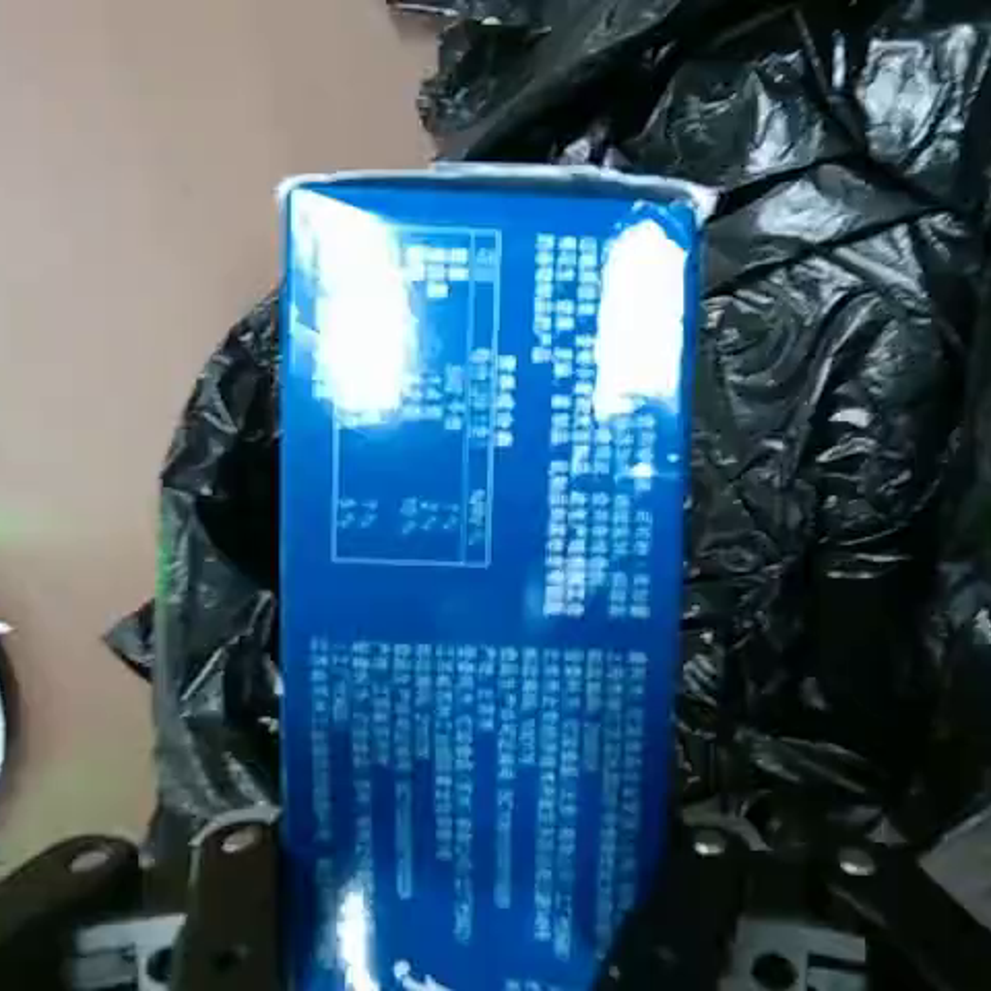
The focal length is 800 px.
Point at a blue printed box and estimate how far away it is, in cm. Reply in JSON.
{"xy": [482, 556], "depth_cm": 9.4}
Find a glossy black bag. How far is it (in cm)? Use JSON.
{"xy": [866, 395], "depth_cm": 24.3}
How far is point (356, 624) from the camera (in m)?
0.10
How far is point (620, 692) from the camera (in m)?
0.10
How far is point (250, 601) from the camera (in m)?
0.25
